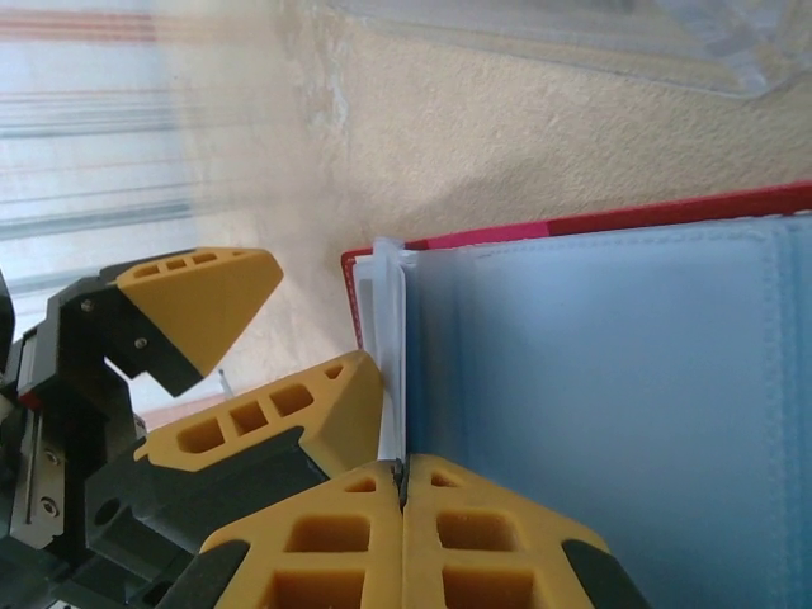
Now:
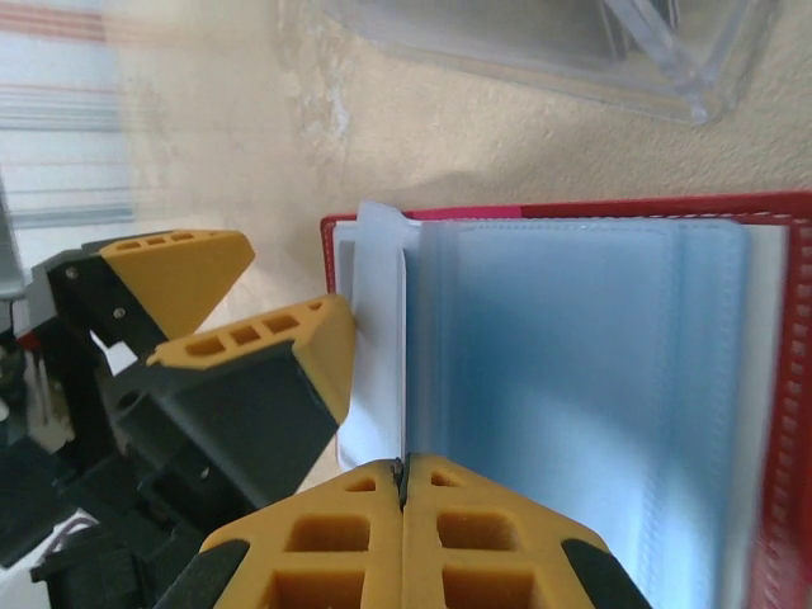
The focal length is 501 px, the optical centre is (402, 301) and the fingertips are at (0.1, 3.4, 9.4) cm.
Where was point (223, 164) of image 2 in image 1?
[250, 159]
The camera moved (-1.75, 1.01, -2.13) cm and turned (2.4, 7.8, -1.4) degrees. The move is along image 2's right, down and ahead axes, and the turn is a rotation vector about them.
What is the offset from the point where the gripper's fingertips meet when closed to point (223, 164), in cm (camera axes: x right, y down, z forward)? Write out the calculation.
Same point in image 1: (250, 159)
Lens distortion: small
Corrected for the turn = (250, 159) rotated by (-2.4, -7.8, 1.4) degrees = (178, 170)
Shift in x = 178 − 223 = -45 px
Pixels from centre = 178 − 402 = -224 px
Depth = (focal length × move right − pixels from centre × move ahead) / shift = (501 × (-1.75) − (-224) × (-2.13)) / (-45) = (-876.75 − 477.12) / (-45) = -1353.87 / (-45) = 30.1 cm
Right of the camera = (x − centre x) × depth / focal length = (223 − 402) × 30.1 / 501 = -10.8 cm
Down from the camera = (y − centre y) × depth / focal length = (164 − 301) × 30.1 / 501 = -8.2 cm
Offset = (right, down, depth) − fingertips = (-10.8, -8.2, 30.1) − (0.1, 3.4, 9.4) = (-10.9, -11.6, 20.7) cm
If I closed now, would that point be between the fingertips? no
